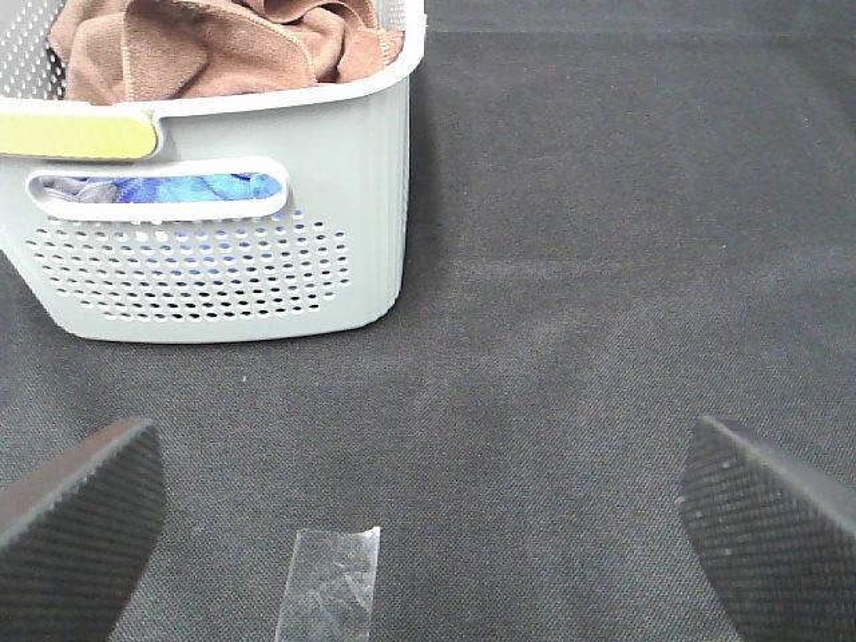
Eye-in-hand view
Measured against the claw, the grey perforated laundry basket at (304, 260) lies left.
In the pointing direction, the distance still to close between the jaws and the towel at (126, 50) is 36.2 cm.
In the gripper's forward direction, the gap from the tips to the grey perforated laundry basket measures 25.8 cm.
